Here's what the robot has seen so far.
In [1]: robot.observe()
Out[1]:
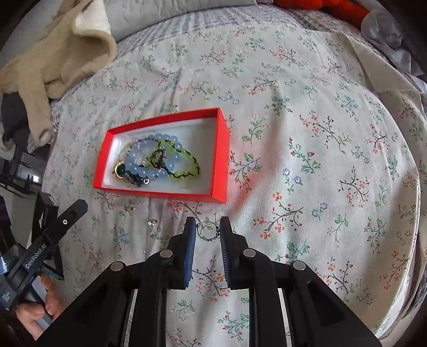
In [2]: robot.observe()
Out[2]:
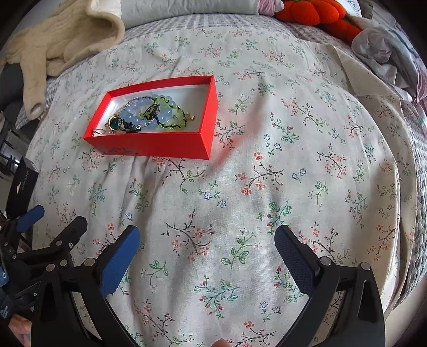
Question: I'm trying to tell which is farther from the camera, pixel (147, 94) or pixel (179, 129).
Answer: pixel (147, 94)

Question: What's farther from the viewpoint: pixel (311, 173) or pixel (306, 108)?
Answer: pixel (306, 108)

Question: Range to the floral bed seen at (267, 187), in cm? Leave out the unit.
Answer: 18

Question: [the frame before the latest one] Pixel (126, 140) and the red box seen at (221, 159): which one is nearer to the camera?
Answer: red box seen at (221, 159)

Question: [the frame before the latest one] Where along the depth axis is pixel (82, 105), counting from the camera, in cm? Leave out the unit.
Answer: 39

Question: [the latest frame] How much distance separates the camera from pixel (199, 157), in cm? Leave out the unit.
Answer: 20

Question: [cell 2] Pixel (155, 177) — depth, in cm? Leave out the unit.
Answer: 20

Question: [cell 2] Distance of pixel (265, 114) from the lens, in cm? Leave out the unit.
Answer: 21

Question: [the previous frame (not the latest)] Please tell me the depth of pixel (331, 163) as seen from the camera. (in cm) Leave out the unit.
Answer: 17

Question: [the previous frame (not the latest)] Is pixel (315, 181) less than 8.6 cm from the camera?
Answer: No.

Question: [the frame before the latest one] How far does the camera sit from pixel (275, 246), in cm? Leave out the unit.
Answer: 16

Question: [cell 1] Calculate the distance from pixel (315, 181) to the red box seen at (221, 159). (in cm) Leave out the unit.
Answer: 12

